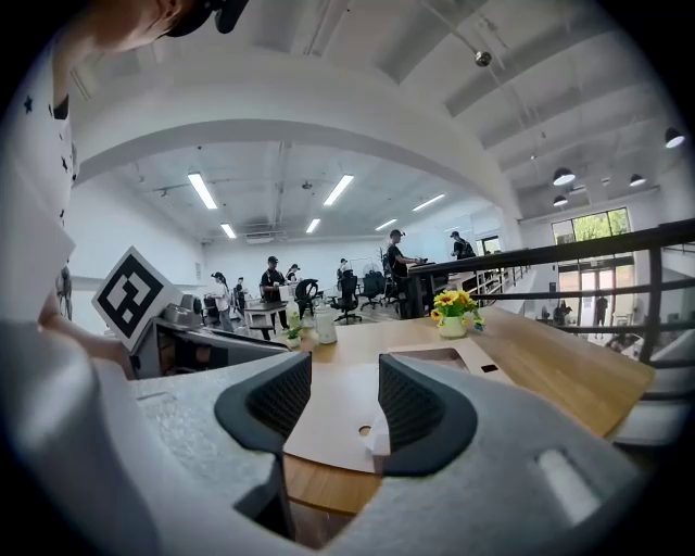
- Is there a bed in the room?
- No, there is no bed in view.
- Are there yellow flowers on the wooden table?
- Yes, in a small pot.
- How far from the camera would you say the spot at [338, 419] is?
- 0.26 m
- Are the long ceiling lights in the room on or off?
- On
